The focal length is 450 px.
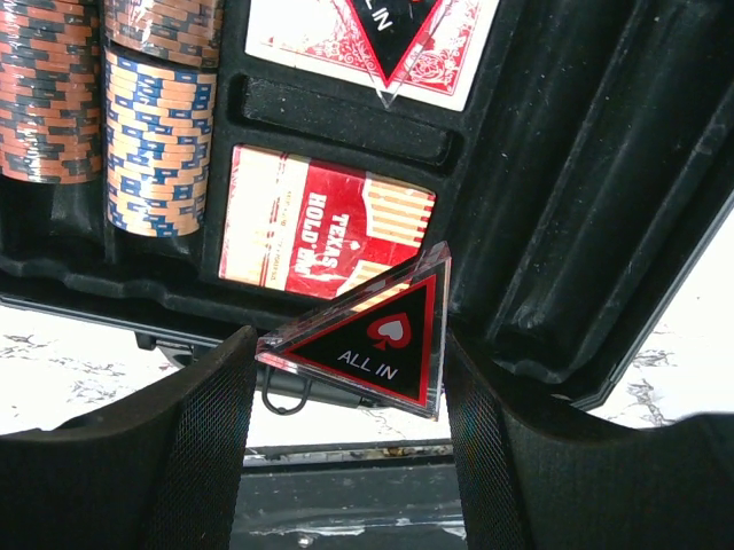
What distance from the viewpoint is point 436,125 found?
19.1 cm

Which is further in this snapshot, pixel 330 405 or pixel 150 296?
pixel 330 405

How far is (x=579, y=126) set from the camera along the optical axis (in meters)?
0.19

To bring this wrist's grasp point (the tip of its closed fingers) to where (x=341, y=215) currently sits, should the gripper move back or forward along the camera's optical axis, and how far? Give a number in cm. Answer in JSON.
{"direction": "forward", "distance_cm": 5.5}

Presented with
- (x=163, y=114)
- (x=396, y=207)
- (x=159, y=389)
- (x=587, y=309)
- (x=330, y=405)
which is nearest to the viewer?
(x=159, y=389)

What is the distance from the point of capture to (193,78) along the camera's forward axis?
166 millimetres

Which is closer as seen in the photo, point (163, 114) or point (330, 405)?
point (163, 114)

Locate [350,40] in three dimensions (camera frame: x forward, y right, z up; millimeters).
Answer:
(173, -8, 93)

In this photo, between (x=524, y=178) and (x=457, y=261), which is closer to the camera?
(x=524, y=178)

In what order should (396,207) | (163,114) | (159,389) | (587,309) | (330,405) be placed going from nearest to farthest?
(159,389) < (163,114) < (396,207) < (587,309) < (330,405)

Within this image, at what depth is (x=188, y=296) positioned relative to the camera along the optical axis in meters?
0.21

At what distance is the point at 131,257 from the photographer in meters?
0.22

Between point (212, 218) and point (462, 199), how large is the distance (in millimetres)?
117

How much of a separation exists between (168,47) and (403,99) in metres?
0.09

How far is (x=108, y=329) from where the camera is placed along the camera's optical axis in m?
0.27

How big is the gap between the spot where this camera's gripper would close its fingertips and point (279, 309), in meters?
0.08

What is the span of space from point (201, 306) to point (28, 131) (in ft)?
0.31

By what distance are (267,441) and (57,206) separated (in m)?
0.20

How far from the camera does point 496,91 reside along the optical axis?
0.620 ft

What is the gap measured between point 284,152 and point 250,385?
0.347 ft

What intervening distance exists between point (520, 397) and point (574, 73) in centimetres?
15.9

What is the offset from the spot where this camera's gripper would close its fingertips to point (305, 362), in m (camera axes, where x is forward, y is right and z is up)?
(0.002, -0.015, -0.009)

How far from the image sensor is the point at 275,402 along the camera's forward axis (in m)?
0.30

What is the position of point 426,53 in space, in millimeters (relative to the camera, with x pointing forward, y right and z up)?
(175, 22, 89)

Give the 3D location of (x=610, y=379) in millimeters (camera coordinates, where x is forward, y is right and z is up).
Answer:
(225, 121, -50)

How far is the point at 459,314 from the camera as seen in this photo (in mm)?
245

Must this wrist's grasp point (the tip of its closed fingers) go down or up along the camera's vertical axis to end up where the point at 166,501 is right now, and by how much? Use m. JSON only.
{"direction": "down", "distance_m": 0.021}
